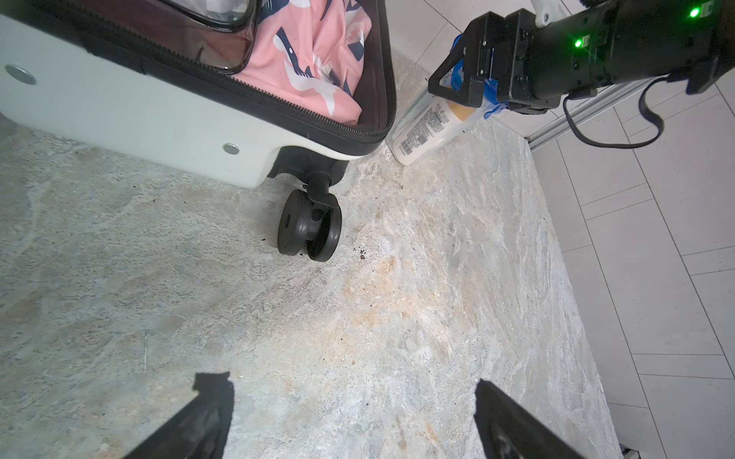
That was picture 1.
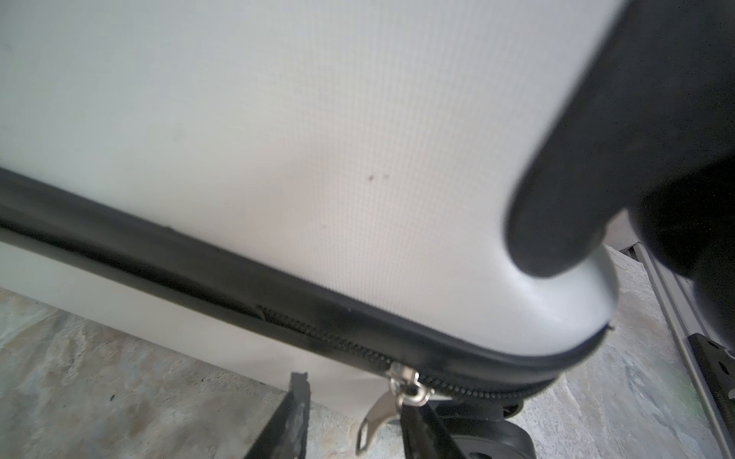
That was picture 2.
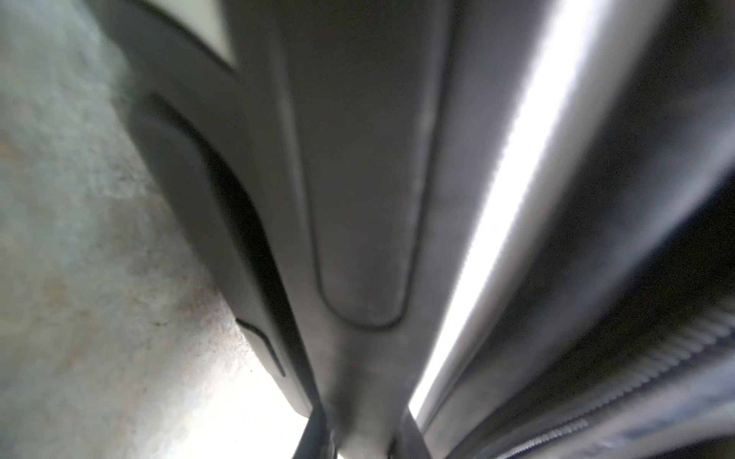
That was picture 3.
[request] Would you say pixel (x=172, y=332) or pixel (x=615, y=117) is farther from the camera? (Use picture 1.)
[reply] pixel (x=615, y=117)
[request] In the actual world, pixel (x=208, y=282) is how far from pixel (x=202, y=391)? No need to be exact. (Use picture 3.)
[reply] approx. 40 millimeters
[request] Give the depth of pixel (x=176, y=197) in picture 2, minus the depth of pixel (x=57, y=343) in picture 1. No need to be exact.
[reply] -101 millimeters
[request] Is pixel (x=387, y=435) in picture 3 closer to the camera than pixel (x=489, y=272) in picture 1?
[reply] yes
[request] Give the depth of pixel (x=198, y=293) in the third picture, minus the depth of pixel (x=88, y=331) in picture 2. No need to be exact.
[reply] -81 millimeters
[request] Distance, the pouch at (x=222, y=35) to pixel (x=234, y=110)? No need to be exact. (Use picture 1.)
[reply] approx. 101 millimeters
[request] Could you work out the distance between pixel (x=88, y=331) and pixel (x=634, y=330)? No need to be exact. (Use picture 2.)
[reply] approx. 529 millimeters
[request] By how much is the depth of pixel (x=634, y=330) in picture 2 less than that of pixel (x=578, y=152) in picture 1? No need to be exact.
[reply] 415 millimeters
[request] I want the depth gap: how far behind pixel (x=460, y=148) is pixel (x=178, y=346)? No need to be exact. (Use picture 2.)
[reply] approx. 115 millimeters
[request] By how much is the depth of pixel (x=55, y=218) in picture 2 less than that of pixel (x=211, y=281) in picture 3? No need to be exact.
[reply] 29 millimeters
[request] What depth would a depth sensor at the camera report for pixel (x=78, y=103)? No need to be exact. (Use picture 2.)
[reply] approx. 50 millimeters
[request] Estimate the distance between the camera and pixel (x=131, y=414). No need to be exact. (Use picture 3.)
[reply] approx. 72 millimeters
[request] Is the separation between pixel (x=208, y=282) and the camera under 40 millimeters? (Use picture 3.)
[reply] no
